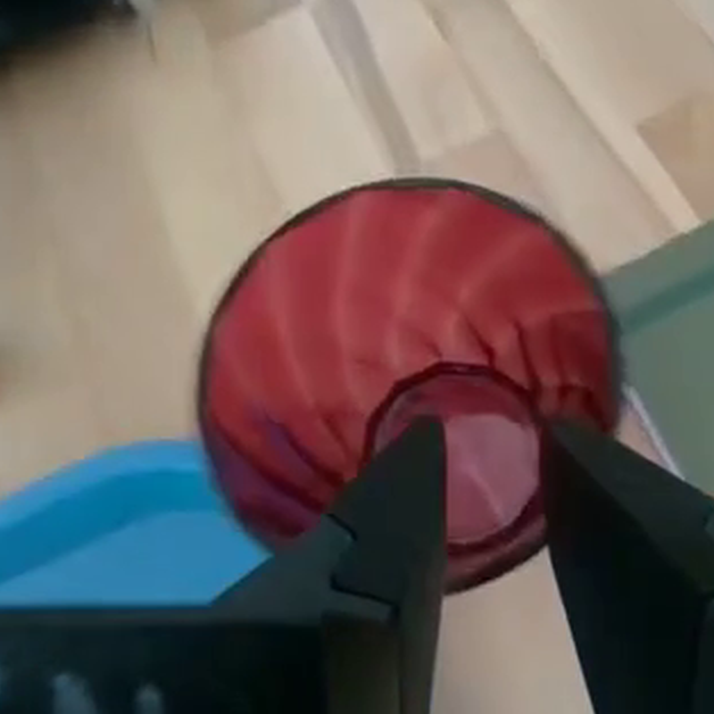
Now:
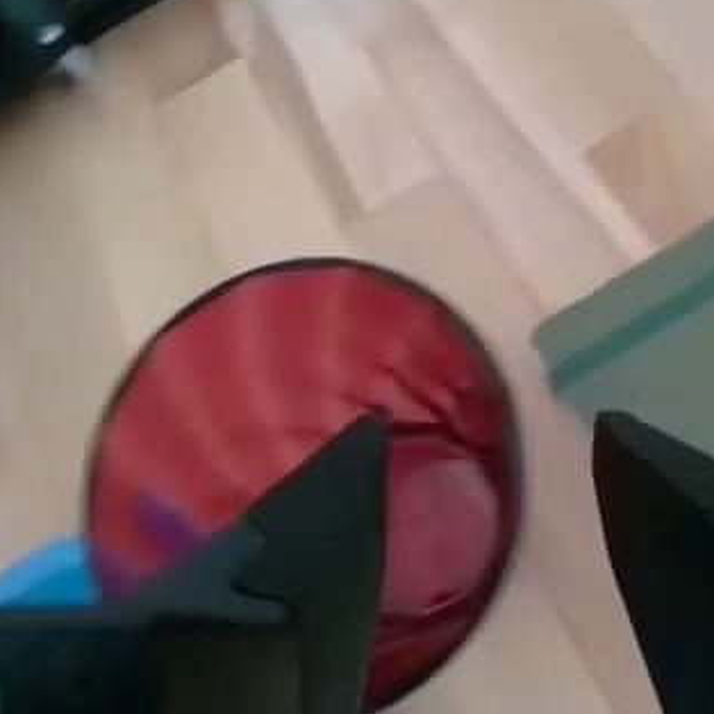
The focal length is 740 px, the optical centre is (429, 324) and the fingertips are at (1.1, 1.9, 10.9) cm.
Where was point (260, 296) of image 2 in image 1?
[367, 212]
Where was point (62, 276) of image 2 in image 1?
[115, 202]
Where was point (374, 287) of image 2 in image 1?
[476, 211]
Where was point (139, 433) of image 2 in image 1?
[243, 341]
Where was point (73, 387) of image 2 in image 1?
[126, 304]
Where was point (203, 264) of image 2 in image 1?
[261, 204]
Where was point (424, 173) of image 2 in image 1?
[481, 131]
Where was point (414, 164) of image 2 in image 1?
[473, 122]
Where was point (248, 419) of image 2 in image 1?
[333, 341]
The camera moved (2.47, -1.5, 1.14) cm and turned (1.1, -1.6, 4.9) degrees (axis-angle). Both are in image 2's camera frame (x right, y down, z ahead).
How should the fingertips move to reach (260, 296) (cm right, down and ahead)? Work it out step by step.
Same point in image 1: (367, 212)
Lens distortion: small
Corrected for the turn = (367, 212) rotated by (-1.1, 1.6, -4.9) degrees = (379, 231)
Parallax in x = 379 - 260 = 119 px
Pixels from centre = 379 - 429 = -50 px
Depth = (focal length * move right - pixels from centre * move ahead) / parallax = (740 * 2.47 - (-50) * 1.14) / 119 = (1827.8 - (-57)) / 119 = 1884.8 / 119 = 15.8 cm
Right of the camera = (x - centre x) * depth / focal length = (260 - 429) * 15.8 / 740 = -3.6 cm
Down from the camera = (y - centre y) * depth / focal length = (296 - 324) * 15.8 / 740 = -0.6 cm
From the fingertips = (right, down, depth) - fingertips = (-3.6, -0.6, 15.8) - (1.1, 1.9, 10.9) = (-4.7, -2.5, 4.9) cm
Between the fingers? no
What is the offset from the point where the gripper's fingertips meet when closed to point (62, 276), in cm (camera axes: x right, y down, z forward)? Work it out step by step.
Same point in image 1: (115, 202)
Lens distortion: small
Corrected for the turn = (115, 202) rotated by (-1.1, 1.6, -4.9) degrees = (131, 244)
Parallax in x = 131 - 62 = 69 px
Pixels from centre = 131 - 429 = -298 px
Depth = (focal length * move right - pixels from centre * move ahead) / parallax = (740 * 2.47 - (-298) * 1.14) / 69 = (1827.8 - (-339.72)) / 69 = 2167.52 / 69 = 31.4 cm
Right of the camera = (x - centre x) * depth / focal length = (62 - 429) * 31.4 / 740 = -15.6 cm
Down from the camera = (y - centre y) * depth / focal length = (276 - 324) * 31.4 / 740 = -2.0 cm
From the fingertips = (right, down, depth) - fingertips = (-15.6, -2.0, 31.4) - (1.1, 1.9, 10.9) = (-16.7, -3.9, 20.5) cm
Between the fingers? no
